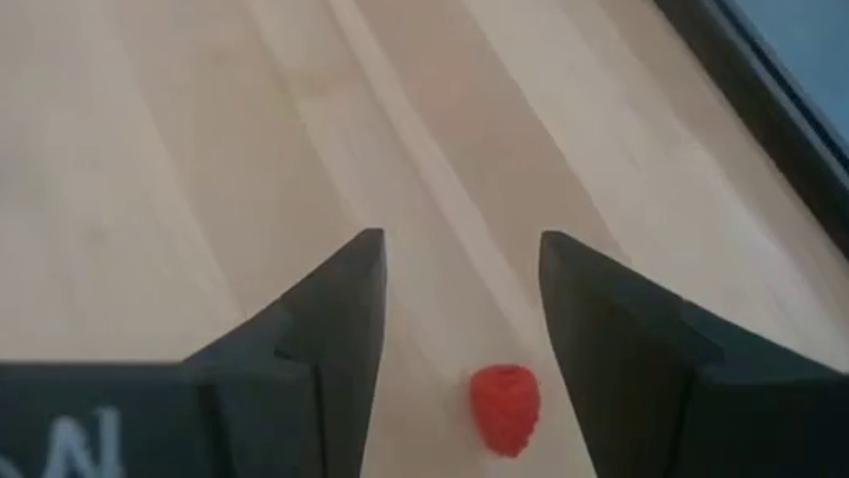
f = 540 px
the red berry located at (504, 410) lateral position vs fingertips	1.8 centimeters to the right.
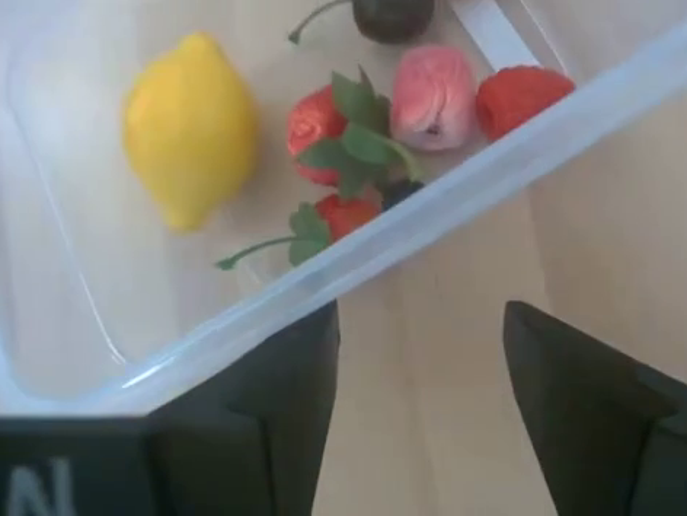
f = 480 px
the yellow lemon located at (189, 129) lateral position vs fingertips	6.6 centimeters to the left.
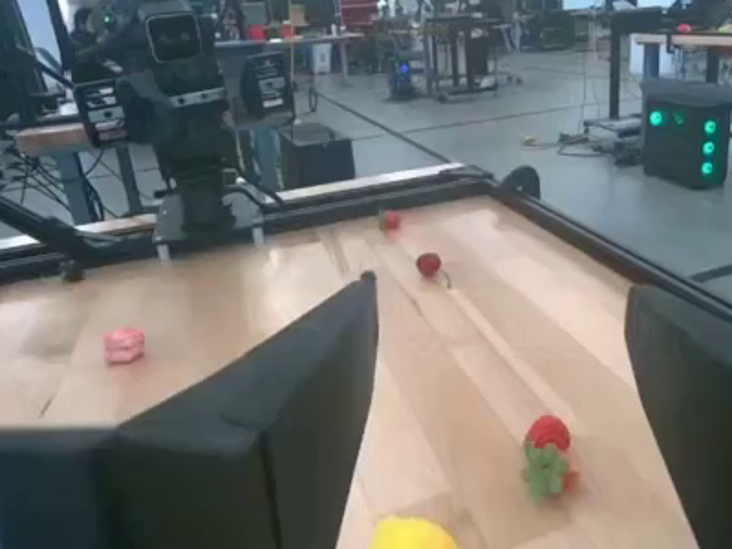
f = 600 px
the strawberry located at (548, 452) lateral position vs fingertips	3.9 centimeters to the right.
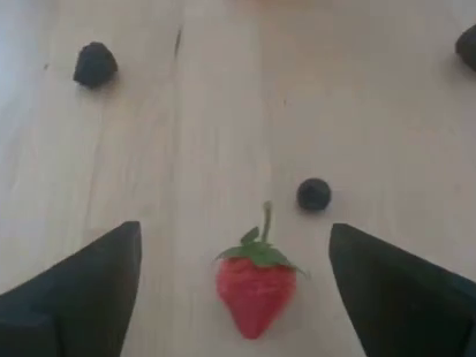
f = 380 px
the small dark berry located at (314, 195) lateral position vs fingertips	3.7 centimeters to the right.
